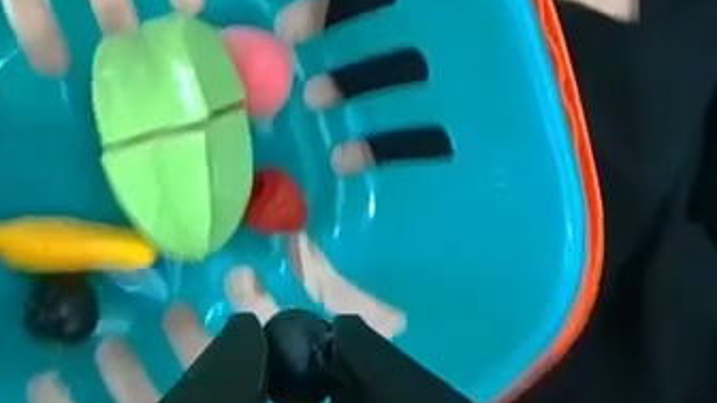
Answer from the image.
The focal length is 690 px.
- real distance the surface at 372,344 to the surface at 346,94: 7.0 in
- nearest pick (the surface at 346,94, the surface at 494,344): the surface at 494,344
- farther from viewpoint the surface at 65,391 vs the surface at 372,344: the surface at 65,391
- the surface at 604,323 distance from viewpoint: 12.5 in
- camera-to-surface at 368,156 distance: 10.5 in
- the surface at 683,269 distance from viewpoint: 12.9 in
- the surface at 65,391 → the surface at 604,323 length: 8.9 in
